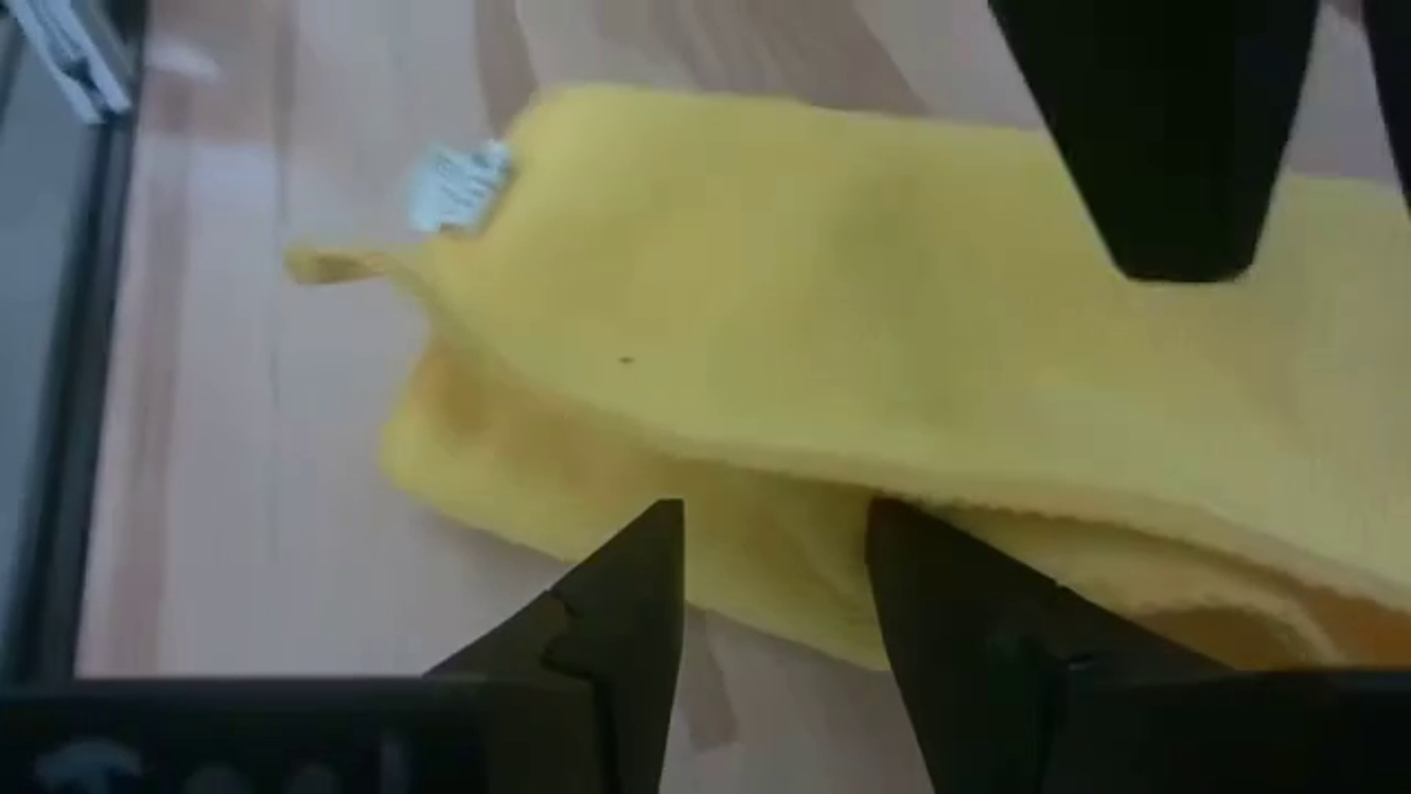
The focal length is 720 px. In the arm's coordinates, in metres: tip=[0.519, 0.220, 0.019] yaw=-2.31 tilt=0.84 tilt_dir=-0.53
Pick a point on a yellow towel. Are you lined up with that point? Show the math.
Yellow towel: pixel (785, 309)
Where the gripper would land if it went straight down: (798, 558)
Gap right in the image: about 0.001 m
Gap up in the image: about 0.047 m
Image right, in the arm's axes = (cos(yaw), sin(yaw)) = (cos(-2.31), sin(-2.31)) = (-0.674, -0.739)
Image up, in the arm's axes = (-sin(yaw), cos(yaw)) = (0.739, -0.674)
Move = gap right * image right + gap up * image up = 0.001 * (-0.674, -0.739) + 0.047 * (0.739, -0.674) = (0.034, -0.032) m
Goal = tip + move = (0.519, 0.220) + (0.034, -0.032) = (0.553, 0.188) m
Length of the move = sqrt(0.034^2 + (-0.032)^2) = 0.047 m
Lined up (within 0.02 m)? 0.047 >= 0.02, so no
